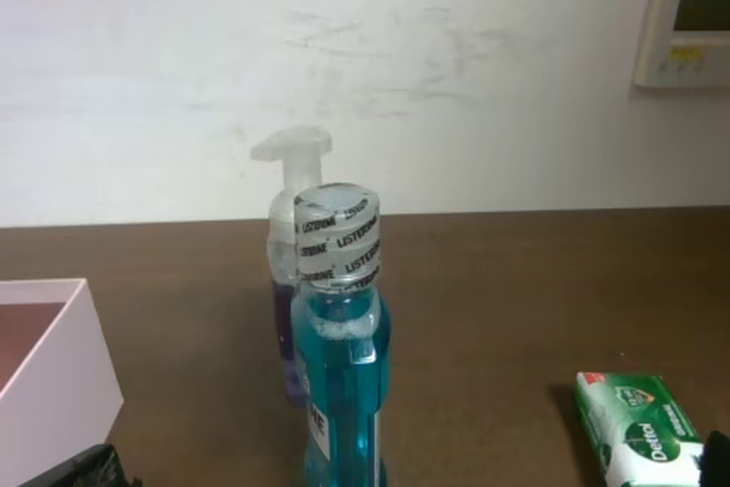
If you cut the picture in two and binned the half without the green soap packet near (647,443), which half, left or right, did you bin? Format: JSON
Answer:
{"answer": "left"}
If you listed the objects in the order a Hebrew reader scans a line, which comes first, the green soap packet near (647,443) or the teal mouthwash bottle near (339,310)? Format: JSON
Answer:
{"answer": "the green soap packet"}
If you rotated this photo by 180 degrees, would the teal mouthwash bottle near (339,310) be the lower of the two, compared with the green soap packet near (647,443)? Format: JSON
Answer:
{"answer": "yes"}
